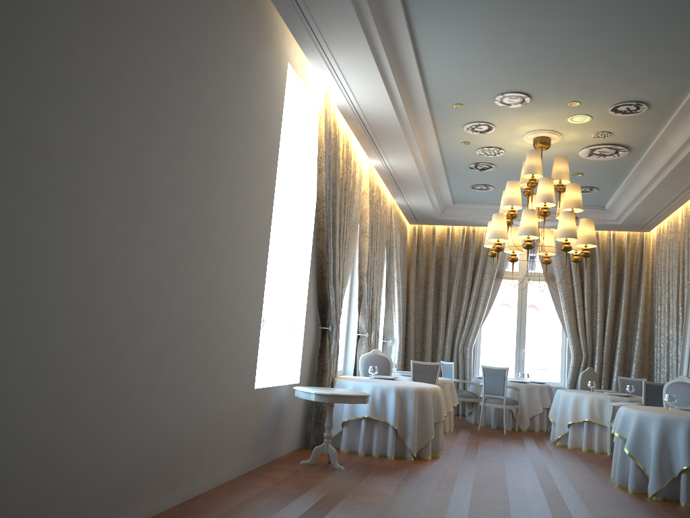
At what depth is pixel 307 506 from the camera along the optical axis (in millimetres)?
4595

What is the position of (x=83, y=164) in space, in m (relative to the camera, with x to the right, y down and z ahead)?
(-1.40, -0.51, 3.19)

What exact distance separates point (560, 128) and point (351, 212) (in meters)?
3.01

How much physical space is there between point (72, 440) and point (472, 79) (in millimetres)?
5467

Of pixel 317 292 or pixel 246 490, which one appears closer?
pixel 246 490

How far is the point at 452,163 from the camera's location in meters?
9.76

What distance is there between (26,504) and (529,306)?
17.9 m

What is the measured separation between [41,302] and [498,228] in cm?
600

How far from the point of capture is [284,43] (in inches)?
235

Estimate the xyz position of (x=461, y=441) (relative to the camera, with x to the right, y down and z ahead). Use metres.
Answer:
(1.70, 2.67, 8.76)

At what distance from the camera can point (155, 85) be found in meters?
3.82

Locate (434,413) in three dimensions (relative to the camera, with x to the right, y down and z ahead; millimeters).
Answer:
(1095, 1888, 7327)

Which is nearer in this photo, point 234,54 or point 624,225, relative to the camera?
point 234,54

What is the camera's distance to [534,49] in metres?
5.98

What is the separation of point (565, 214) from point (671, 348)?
5.04m

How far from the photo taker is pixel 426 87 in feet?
23.1

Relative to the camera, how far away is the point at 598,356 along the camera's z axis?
12005 mm

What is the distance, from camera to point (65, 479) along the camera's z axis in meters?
3.17

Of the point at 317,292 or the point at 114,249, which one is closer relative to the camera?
the point at 114,249

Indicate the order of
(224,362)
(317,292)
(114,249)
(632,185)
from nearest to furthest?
(114,249) < (224,362) < (317,292) < (632,185)

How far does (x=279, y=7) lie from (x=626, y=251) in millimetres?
9814

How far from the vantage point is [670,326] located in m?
10.8

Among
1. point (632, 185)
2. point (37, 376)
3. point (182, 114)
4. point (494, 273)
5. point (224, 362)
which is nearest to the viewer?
point (37, 376)
